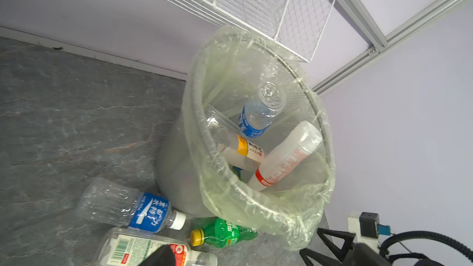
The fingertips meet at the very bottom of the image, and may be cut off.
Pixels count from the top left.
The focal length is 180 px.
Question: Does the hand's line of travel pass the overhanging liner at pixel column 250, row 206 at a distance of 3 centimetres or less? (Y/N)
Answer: N

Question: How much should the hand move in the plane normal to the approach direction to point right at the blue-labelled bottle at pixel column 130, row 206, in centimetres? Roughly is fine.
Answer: left by 21 centimetres / down by 12 centimetres

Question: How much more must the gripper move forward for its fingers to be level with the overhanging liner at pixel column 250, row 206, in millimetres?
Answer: 80 millimetres

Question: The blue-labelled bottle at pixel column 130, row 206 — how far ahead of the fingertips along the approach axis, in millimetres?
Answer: 168 millimetres

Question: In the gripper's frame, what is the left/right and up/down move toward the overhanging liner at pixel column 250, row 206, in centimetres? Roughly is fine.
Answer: left by 1 centimetre / down by 4 centimetres

